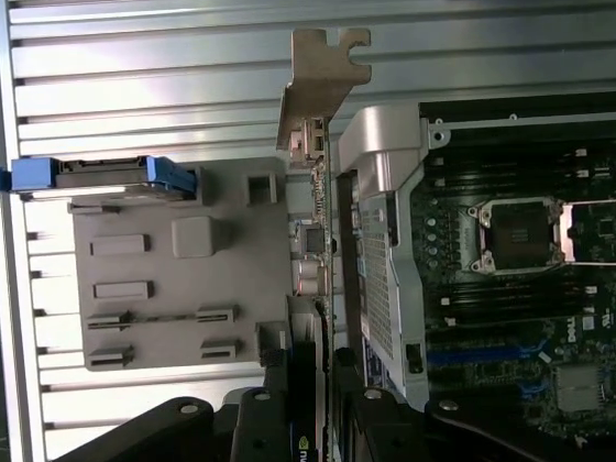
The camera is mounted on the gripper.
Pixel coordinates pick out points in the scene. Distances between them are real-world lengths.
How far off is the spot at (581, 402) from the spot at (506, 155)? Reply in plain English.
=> It's about 26.2 cm.
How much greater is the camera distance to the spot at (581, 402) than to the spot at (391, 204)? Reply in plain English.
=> Roughly 14.3 cm.
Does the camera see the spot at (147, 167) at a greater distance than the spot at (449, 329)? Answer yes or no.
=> no
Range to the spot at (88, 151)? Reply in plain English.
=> About 44.3 cm.
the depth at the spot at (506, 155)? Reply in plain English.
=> The camera is 43.9 cm from the spot at (506, 155).
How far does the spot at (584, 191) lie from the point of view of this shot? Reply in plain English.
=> 44.3 cm or so.
